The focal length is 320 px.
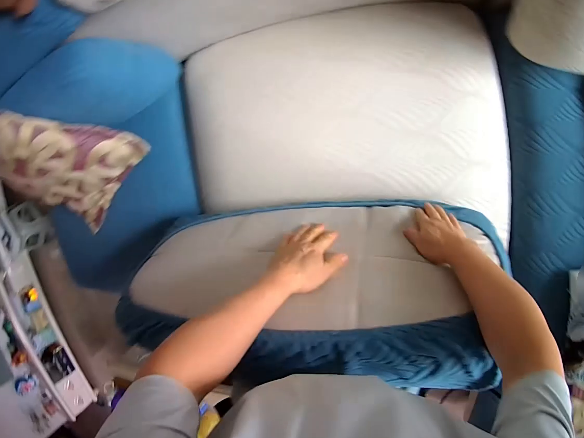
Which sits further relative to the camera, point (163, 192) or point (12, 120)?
point (163, 192)

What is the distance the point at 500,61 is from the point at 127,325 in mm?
1026

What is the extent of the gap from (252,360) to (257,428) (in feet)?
0.775

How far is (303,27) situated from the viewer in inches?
26.08

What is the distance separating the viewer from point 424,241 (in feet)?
1.622

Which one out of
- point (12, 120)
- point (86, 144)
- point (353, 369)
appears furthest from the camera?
point (86, 144)

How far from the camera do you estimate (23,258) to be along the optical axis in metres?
1.897

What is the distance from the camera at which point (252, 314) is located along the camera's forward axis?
390 mm

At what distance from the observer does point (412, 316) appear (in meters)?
0.405

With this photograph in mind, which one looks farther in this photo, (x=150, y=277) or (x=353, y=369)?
(x=150, y=277)

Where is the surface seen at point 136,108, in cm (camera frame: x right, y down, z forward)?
(-40.4, -29.4, 74.0)

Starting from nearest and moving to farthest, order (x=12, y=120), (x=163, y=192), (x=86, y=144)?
(x=12, y=120) < (x=86, y=144) < (x=163, y=192)

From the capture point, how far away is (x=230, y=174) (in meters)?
0.761

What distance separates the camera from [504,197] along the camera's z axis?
66.3 cm

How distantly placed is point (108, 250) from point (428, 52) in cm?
110.2

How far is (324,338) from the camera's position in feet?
1.365

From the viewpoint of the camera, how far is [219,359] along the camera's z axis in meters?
0.339

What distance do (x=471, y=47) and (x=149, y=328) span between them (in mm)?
924

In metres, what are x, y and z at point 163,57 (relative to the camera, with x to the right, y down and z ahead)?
(-0.306, -0.402, 0.672)

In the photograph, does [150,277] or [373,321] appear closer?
[373,321]

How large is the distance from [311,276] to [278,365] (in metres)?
0.144

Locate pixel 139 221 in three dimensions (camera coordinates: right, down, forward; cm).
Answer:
(-44.5, 0.7, 86.8)

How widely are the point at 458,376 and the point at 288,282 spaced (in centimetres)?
29.1
